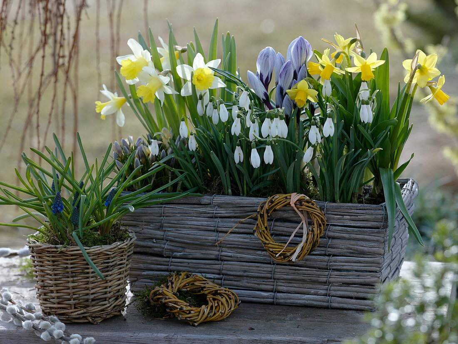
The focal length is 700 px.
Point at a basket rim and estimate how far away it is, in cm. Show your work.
Pixel: (86, 248)
Edges: (27, 246), (134, 240)
Size in pixels = sqrt((134 - 27)^2 + (246 - 240)^2) = 107 px
True size: about 14.5 cm
Depth = focal length * true size / size in pixels = 700 * 14.5 / 107 = 94.9 cm
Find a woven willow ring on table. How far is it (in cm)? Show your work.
Pixel: (195, 287)
Edges: (151, 291), (238, 306)
Size in pixels = sqrt((238 - 151)^2 + (306 - 291)^2) = 88 px
True size: about 12.4 cm
Depth = focal length * true size / size in pixels = 700 * 12.4 / 88 = 98.6 cm
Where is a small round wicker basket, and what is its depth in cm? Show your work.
Pixel: (81, 280)
Edges: (35, 280), (127, 279)
Size in pixels = sqrt((127 - 35)^2 + (280 - 279)^2) = 92 px
True size: about 12.6 cm
Depth = focal length * true size / size in pixels = 700 * 12.6 / 92 = 95.9 cm
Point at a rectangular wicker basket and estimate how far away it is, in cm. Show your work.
Pixel: (253, 265)
Edges: (136, 243), (402, 256)
Size in pixels = sqrt((402 - 136)^2 + (256 - 243)^2) = 266 px
True size: about 39.3 cm
Depth = focal length * true size / size in pixels = 700 * 39.3 / 266 = 103.4 cm
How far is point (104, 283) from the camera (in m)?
0.966
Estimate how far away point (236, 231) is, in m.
1.029
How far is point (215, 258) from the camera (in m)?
1.049
